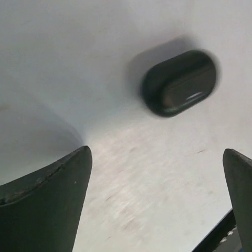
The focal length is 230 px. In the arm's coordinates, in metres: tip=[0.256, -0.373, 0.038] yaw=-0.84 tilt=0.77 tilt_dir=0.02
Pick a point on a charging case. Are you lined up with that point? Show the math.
Charging case: at (179, 82)
Spot straight below the gripper: (134, 138)
Offset right in the image ≈ 0.022 m
Offset up in the image ≈ 0.044 m
Image right, in the arm's axes = (cos(yaw), sin(yaw)) = (cos(-0.84), sin(-0.84)) = (0.667, -0.745)
Image up, in the arm's axes = (-sin(yaw), cos(yaw)) = (0.745, 0.667)
Move = offset right × image right + offset up × image up = 0.022 × (0.667, -0.745) + 0.044 × (0.745, 0.667) = (0.047, 0.013) m
New position = tip + move = (0.256, -0.373) + (0.047, 0.013) = (0.303, -0.360) m
Distance to move = √(0.047² + 0.013²) = 0.049 m
Lined up (within 0.02 m)? 0.049 ≥ 0.02, so no
